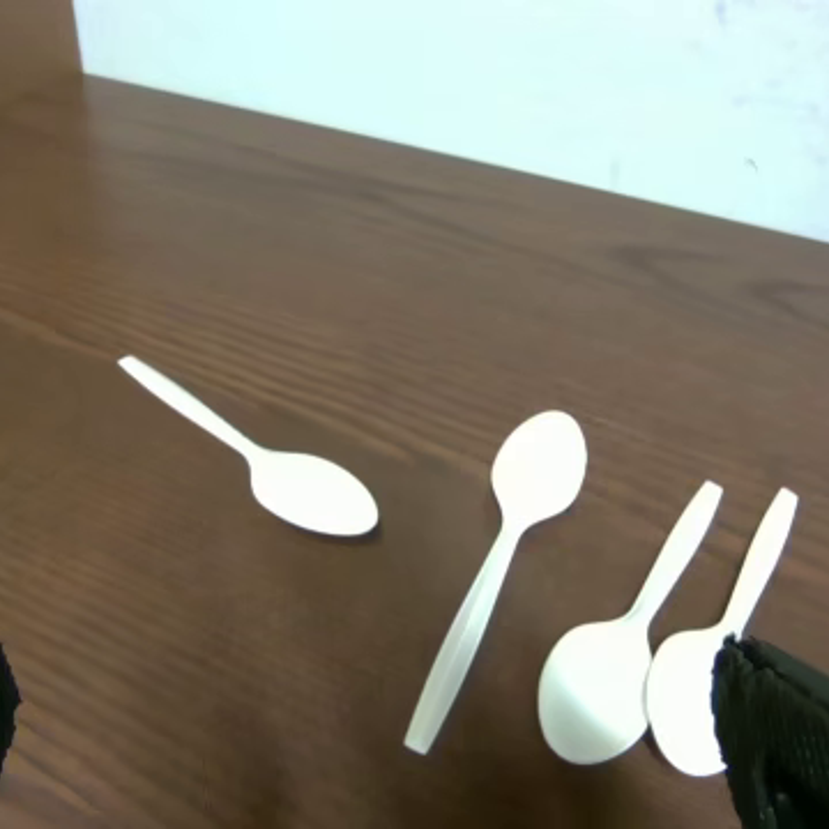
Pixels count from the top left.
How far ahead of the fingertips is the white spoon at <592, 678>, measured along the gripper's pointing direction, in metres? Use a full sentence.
Along the tool axis, the white spoon at <592, 678> sits beyond the tool tip by 0.11 metres.
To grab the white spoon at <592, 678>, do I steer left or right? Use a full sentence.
In the photo, the white spoon at <592, 678> is found to the right of the gripper.
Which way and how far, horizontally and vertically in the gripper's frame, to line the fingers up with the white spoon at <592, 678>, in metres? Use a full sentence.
Aligning the claw with the white spoon at <592, 678> in the tool frame takes 0.08 metres to the right and 0.12 metres down.
